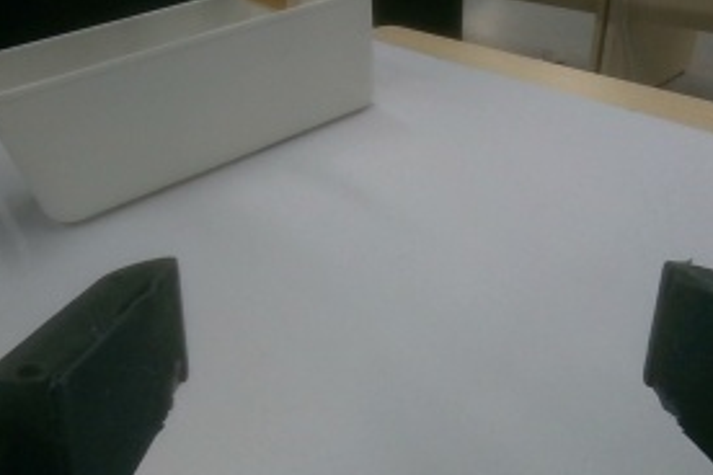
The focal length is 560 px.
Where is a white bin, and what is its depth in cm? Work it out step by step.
Position in the image: (130, 101)
Endpoints: (7, 143), (370, 50)
Size in pixels = sqrt((370 - 7)**2 + (143 - 50)**2) = 375 px
Physical size ~ 25.3 cm
Depth = focal length * physical size / size in pixels = 560 * 25.3 / 375 = 37.8 cm
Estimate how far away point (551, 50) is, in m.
2.533
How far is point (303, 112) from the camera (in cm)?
42.2
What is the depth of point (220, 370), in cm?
25.5
